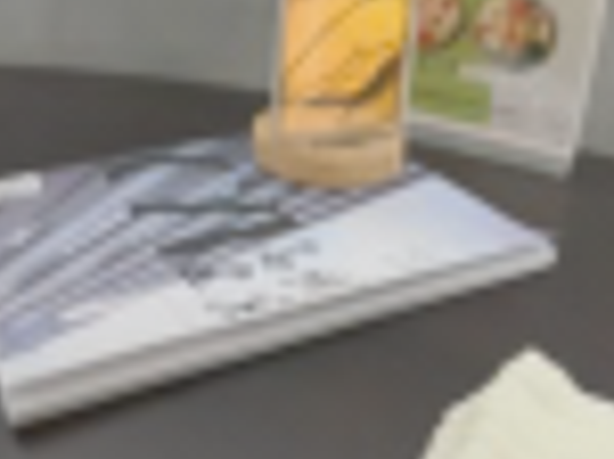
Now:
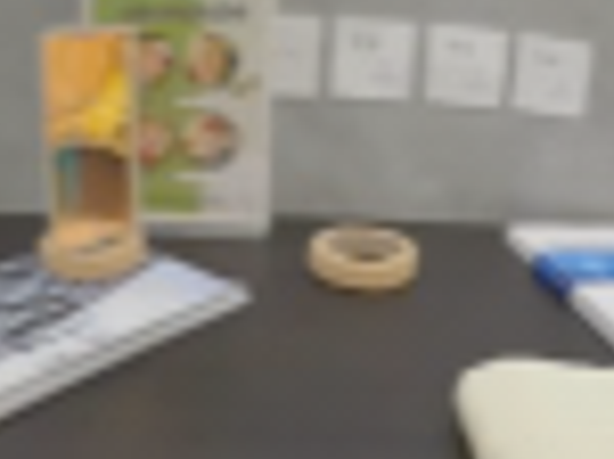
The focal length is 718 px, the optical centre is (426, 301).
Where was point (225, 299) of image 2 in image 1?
[529, 252]
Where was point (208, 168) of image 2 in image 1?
[506, 66]
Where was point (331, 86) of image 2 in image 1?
out of view
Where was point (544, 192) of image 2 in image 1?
out of view
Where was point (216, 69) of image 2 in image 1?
out of view
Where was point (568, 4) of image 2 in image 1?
out of view
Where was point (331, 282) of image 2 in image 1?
out of view
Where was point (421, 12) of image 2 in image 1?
out of view
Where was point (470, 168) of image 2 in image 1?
out of view
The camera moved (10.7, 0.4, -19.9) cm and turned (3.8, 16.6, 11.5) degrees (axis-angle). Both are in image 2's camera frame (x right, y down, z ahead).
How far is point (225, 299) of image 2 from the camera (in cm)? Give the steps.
In image 1: (529, 252)
Lens distortion: too large to triangulate
Depth by eye ≈ 61.1 cm
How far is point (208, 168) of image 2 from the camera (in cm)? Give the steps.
In image 1: (506, 66)
Lens distortion: too large to triangulate
Depth by eye ≈ 74.3 cm
